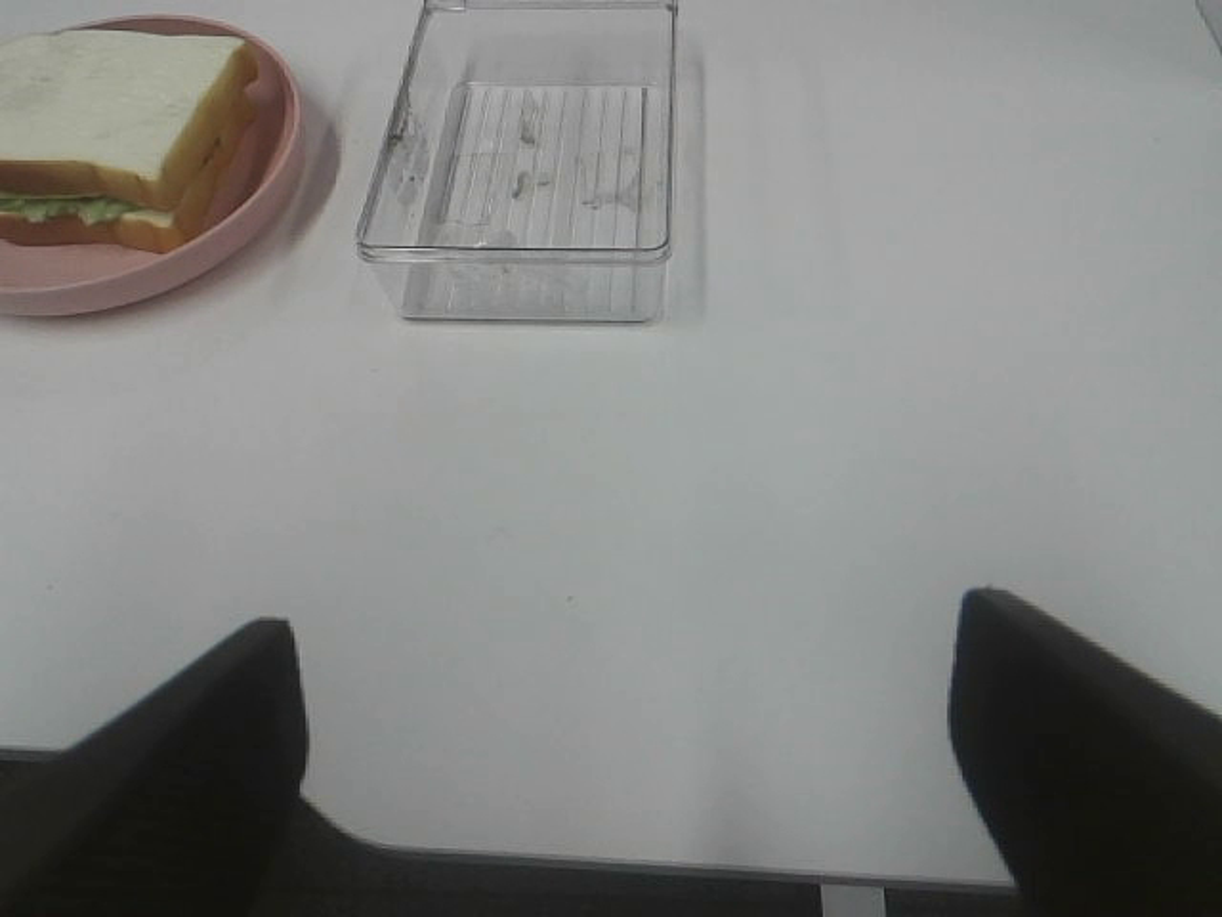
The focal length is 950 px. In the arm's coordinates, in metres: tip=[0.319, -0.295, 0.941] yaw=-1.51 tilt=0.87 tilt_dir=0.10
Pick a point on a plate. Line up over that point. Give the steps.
Plate: at (44, 277)
Going straight down, the gripper lands at: (622, 842)
Error right in the picture: about -0.268 m
Error up in the picture: about 0.247 m
Picture right, in the arm's axes = (cos(yaw), sin(yaw)) = (cos(-1.51), sin(-1.51)) = (0.061, -0.998)
Picture up, in the arm's axes = (-sin(yaw), cos(yaw)) = (0.998, 0.061)
Move = error right * picture right + error up * picture up = -0.268 * (0.061, -0.998) + 0.247 * (0.998, 0.061) = (0.230, 0.283) m
Target = tip + move = (0.319, -0.295) + (0.230, 0.283) = (0.549, -0.012) m
Distance to move = sqrt(0.230^2 + 0.283^2) = 0.365 m
Lined up already (within 0.02 m)? 0.365 >= 0.02, so no
